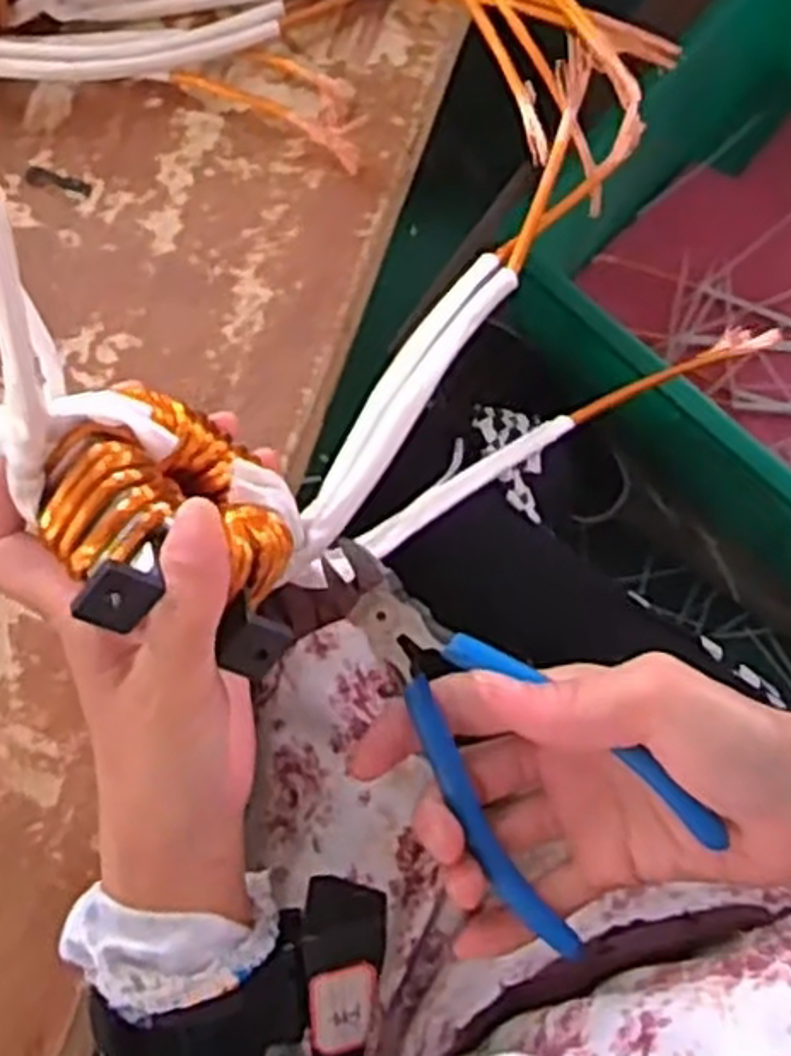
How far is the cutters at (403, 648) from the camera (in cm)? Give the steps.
Edge pixels: (340, 543), (727, 844)
True span ~ 15.8 cm
Span in pixels = sqrt((727 - 340)**2 + (844 - 543)**2) = 490 px
Focal length ~ 1100 px
Depth = focal length * true span / span in pixels = 1100 * 15.8 / 490 = 35.5 cm
